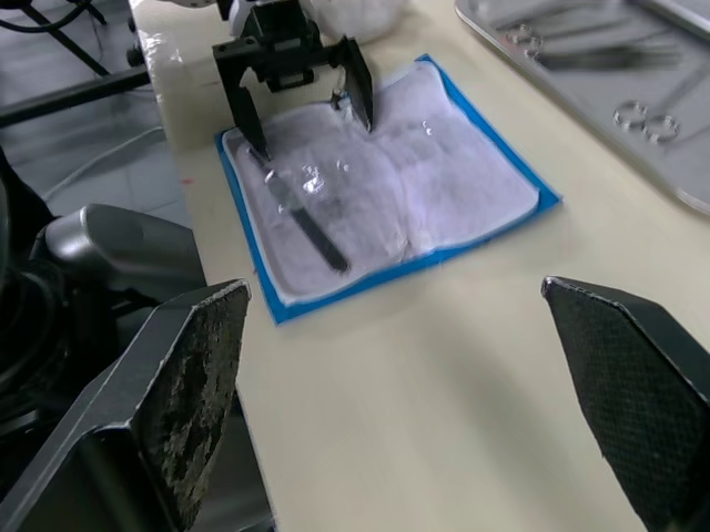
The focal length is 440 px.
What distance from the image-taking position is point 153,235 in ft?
1.465

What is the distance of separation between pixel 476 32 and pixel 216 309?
414mm

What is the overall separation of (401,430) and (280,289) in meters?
0.098

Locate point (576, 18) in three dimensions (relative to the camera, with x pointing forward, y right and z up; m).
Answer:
(0.378, 0.196, 0.216)

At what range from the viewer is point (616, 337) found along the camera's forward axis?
0.074m

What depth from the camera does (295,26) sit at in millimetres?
287

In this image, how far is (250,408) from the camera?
210 millimetres

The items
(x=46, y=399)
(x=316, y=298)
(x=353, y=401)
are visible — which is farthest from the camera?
(x=46, y=399)

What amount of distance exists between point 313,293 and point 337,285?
1.4 cm

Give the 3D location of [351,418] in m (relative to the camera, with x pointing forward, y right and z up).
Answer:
(0.208, -0.002, -0.074)

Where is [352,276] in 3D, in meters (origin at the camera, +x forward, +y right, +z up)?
(0.249, -0.001, -0.008)

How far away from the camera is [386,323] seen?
0.233 m

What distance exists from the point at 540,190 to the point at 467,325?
0.117m

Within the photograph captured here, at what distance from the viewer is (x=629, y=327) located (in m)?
0.070

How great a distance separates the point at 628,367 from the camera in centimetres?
7.0

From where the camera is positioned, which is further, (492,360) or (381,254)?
(381,254)

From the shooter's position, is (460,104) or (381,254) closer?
(381,254)

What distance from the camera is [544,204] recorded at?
281 millimetres

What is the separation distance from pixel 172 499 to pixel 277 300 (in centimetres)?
18.0

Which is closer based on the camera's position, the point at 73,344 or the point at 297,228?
the point at 297,228

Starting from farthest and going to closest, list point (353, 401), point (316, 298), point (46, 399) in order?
point (46, 399) → point (316, 298) → point (353, 401)

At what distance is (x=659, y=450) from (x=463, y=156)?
267mm

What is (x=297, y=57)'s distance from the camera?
29.3 cm
